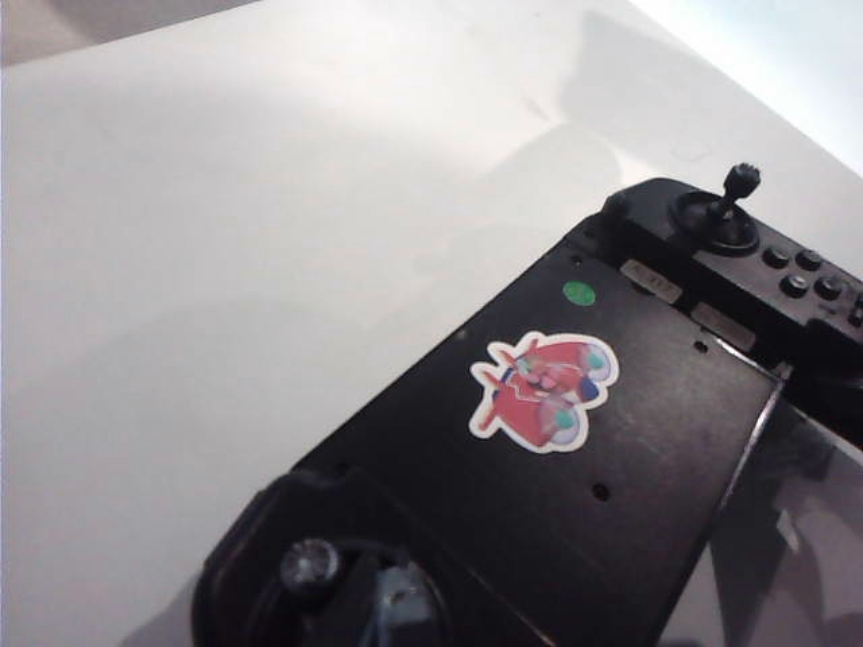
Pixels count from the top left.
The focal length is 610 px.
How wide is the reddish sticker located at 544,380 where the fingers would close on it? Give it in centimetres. approximately 3.4cm
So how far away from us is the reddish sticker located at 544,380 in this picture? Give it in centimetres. approximately 16.2cm
